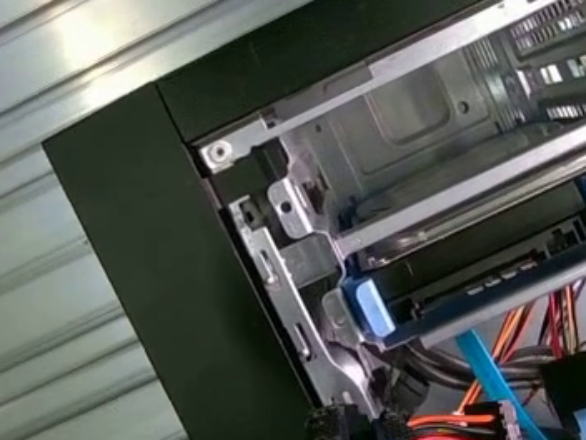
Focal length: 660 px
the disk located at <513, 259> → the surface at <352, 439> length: 0.083 m
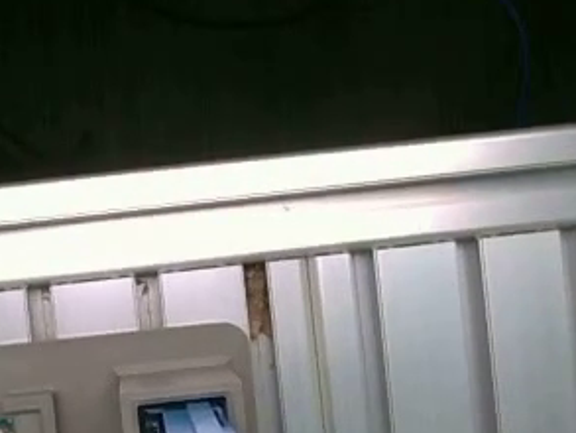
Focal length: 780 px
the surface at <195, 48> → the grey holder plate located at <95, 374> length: 0.908 m
